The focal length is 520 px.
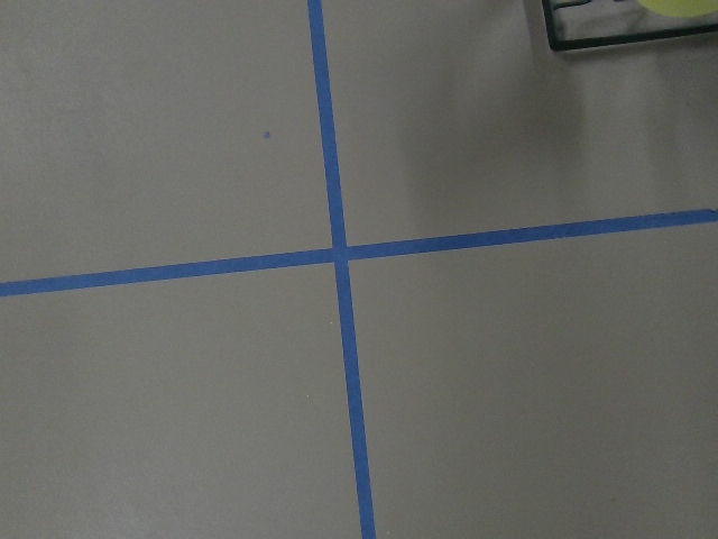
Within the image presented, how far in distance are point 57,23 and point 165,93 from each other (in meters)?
0.10

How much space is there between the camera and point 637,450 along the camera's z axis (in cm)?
37.3

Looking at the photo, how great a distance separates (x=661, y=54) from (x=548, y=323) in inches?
8.25

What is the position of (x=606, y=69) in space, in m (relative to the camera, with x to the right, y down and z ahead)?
(0.177, -0.145, 0.373)

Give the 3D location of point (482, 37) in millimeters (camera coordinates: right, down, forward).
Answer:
(89, -168, 375)

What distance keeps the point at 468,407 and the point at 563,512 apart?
102mm

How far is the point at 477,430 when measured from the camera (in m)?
0.38

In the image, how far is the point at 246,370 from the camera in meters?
0.38

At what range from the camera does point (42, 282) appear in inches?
15.06

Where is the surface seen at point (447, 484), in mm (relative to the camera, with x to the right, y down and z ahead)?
(64, 154, 376)

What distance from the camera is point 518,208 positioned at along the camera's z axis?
0.37 meters

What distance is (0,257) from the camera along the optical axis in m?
0.38

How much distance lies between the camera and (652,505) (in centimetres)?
37.3

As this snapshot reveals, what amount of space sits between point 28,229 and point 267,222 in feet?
0.58

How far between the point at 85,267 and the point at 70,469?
149 millimetres

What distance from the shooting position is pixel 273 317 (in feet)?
1.24

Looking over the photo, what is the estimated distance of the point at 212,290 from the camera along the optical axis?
1.245ft

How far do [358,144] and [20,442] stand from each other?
332 millimetres
